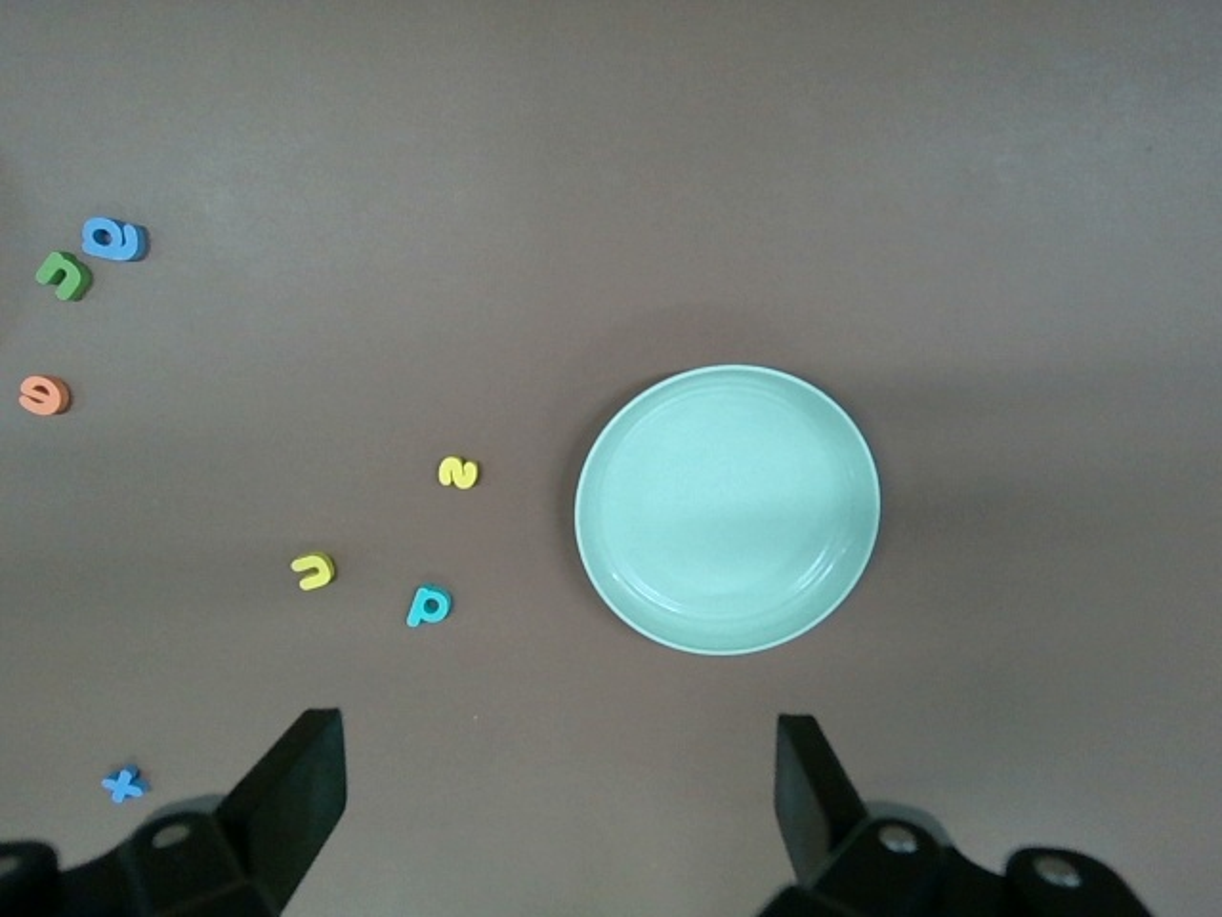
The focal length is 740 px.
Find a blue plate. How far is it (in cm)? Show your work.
Location: (728, 491)
Opposite edges: (620, 617), (833, 403)
Size in pixels = sqrt((833 - 620)^2 + (617 - 403)^2) = 302 px
True size: about 19.8 cm
Distance from the camera = focal length * true size / size in pixels = 740 * 19.8 / 302 = 48.5 cm
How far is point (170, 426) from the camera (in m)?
0.489
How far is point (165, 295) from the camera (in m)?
0.468
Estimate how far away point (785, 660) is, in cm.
53.4
